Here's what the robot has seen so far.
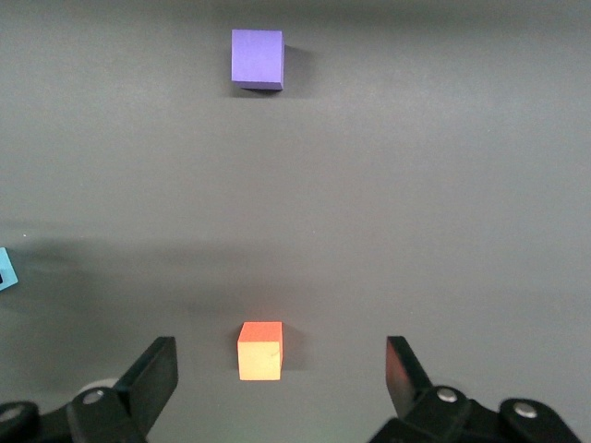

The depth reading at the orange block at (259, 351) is 515 millimetres.
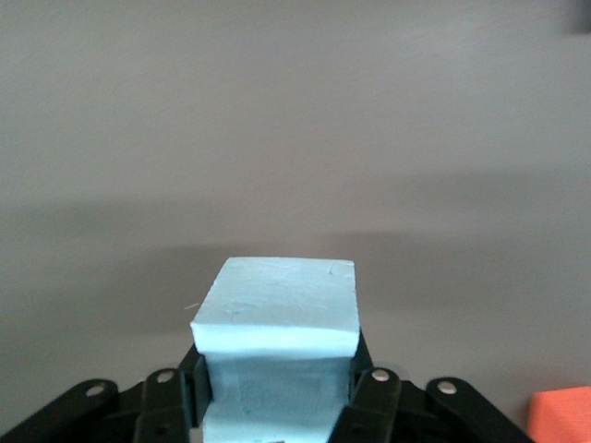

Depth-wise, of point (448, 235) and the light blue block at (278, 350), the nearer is the light blue block at (278, 350).
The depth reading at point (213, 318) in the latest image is 127 millimetres.
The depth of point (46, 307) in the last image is 309 millimetres.
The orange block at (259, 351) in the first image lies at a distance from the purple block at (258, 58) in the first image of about 395 millimetres.
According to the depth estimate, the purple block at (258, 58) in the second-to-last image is 435 millimetres from the camera.
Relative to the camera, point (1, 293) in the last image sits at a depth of 303 millimetres.
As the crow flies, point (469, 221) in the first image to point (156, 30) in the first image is 524 millimetres.
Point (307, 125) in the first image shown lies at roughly 509 millimetres from the camera.
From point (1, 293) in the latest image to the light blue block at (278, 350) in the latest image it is 304 millimetres.
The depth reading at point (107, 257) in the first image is 553 millimetres.
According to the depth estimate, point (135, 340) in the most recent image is 324 millimetres from the camera.
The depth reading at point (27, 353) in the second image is 320 millimetres.
